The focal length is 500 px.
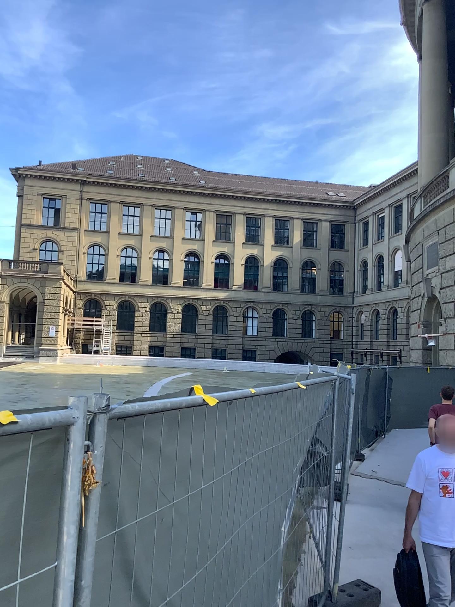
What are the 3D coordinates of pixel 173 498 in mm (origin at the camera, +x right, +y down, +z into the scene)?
(-201, 753, 1890)

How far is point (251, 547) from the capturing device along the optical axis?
2.90 metres

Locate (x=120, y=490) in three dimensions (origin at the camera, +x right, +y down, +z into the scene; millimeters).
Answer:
(-305, 559, 1454)

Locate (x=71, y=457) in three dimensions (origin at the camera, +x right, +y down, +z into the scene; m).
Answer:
(-0.34, 0.36, 1.12)

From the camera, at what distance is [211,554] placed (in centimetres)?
228

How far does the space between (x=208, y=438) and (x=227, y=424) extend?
0.50ft

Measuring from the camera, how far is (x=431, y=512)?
11.9 ft

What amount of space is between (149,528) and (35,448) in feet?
3.01

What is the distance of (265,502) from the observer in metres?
2.76

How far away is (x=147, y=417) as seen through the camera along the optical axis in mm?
1531

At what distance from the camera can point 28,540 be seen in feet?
3.99

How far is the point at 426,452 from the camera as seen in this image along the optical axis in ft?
12.1

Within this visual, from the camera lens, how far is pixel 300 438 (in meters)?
3.22

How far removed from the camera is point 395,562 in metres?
3.78
